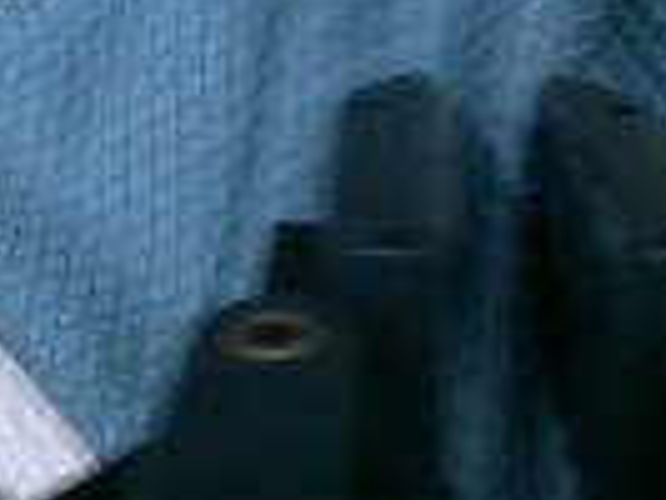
closest to lens, the spot at (383,7) or the spot at (393,207):
spot at (393,207)
distance from the spot at (277,82) to the spot at (638,227) (mm):
42
the spot at (638,227) distance to camera (mm):
77
estimated depth of the spot at (252,457) (mm):
63
sensor-to-spot at (322,472) distance (mm):
62
sensor-to-spot at (277,82) distance (mm):
105
